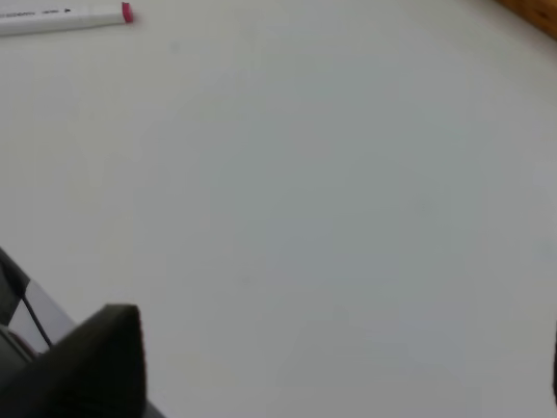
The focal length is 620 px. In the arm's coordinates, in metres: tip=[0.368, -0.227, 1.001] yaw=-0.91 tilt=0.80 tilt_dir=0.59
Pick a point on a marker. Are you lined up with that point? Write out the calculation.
Marker: pixel (62, 17)
Spot straight below the gripper: (309, 410)
Error right in the image ~ -0.185 m
Error up in the image ~ 0.279 m
Image right, in the arm's axes = (cos(yaw), sin(yaw)) = (cos(-0.91), sin(-0.91)) = (0.614, -0.790)
Image up, in the arm's axes = (-sin(yaw), cos(yaw)) = (0.790, 0.614)
Move = error right * image right + error up * image up = -0.185 * (0.614, -0.790) + 0.279 * (0.790, 0.614) = (0.107, 0.317) m
Target = tip + move = (0.368, -0.227) + (0.107, 0.317) = (0.475, 0.090) m
Length of the move = sqrt(0.107**2 + 0.317**2) = 0.335 m
Lined up (within 0.02 m)? 0.335 >= 0.02, so no
